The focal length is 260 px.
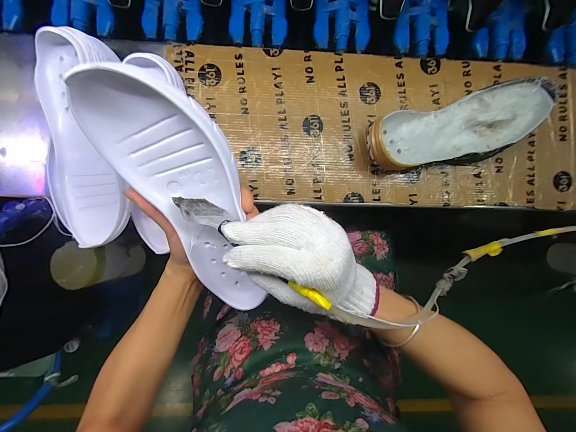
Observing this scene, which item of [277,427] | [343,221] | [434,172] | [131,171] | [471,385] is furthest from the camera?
[343,221]

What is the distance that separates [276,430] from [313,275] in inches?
4.99

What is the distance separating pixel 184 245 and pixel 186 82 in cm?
26.0

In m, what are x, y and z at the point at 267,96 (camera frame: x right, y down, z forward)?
(-0.031, -0.182, 0.390)

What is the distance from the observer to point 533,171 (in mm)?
422

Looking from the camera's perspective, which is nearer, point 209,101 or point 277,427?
point 277,427

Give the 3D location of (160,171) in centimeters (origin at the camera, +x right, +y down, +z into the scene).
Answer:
(-12.1, -4.2, 24.3)

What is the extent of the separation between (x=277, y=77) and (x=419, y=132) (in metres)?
0.225

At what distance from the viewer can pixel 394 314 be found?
10.53 inches

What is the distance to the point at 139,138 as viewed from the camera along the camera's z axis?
22.4 cm

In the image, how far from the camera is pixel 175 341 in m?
0.329

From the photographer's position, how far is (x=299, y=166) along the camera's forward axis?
39.6 centimetres

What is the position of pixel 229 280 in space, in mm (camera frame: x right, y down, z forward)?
(-68, 75, 299)

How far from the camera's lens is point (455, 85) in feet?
1.335

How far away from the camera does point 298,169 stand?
396 millimetres

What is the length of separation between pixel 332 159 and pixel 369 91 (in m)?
0.121

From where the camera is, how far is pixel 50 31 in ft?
0.970

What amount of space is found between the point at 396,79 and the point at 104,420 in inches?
23.09

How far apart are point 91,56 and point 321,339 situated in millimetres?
467

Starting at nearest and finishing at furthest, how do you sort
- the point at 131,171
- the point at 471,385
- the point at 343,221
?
1. the point at 131,171
2. the point at 471,385
3. the point at 343,221

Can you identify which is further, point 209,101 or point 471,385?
point 209,101

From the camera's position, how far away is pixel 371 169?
0.402 metres

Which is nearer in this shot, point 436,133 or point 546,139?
point 436,133
